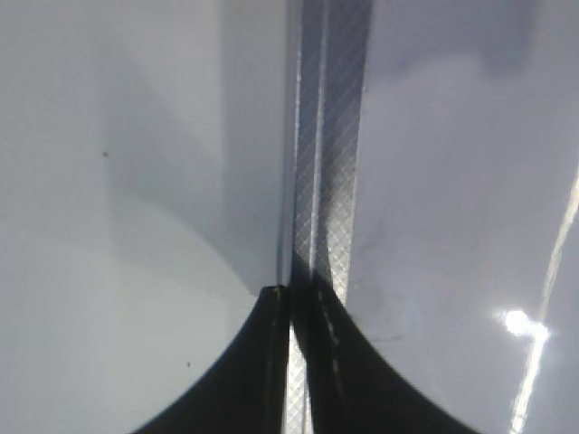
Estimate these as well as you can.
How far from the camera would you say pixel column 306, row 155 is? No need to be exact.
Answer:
Pixel column 306, row 155 appears at a camera distance of 11 cm.
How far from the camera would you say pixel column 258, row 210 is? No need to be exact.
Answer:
Pixel column 258, row 210 appears at a camera distance of 12 cm.
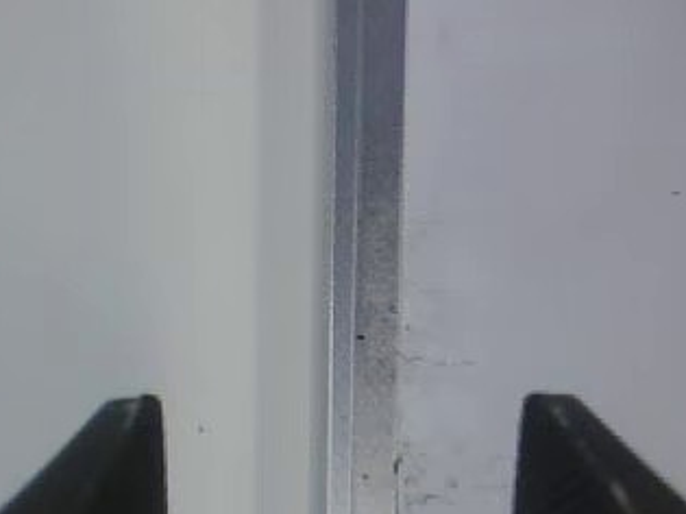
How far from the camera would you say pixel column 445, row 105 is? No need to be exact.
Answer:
Pixel column 445, row 105 appears at a camera distance of 25 cm.
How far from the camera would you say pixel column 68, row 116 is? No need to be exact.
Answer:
Pixel column 68, row 116 appears at a camera distance of 25 cm.
